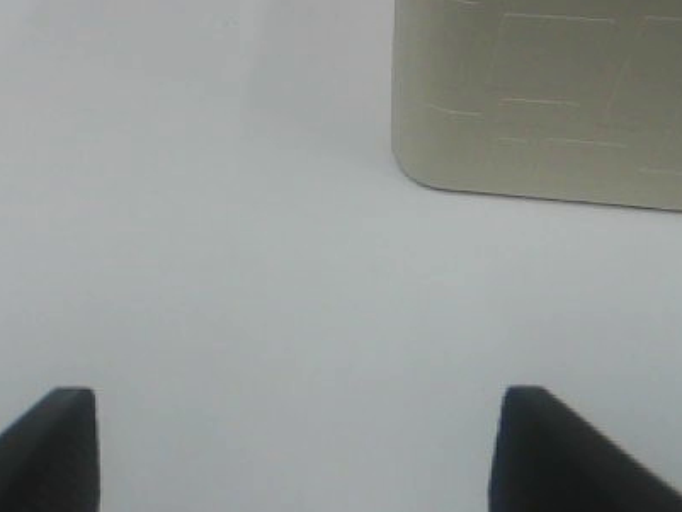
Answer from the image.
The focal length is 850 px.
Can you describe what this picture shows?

A beige object with a rounded corner and thin pale lines sits at the upper right on a plain, pale surface, with two dark gripper fingers at the bottom edge.

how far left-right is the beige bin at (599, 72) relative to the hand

Right: 146 millimetres

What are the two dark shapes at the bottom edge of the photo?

The gripper's fingers

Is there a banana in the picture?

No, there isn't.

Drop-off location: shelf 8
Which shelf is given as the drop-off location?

Shelf 8

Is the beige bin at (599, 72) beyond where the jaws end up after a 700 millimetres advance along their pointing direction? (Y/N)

N

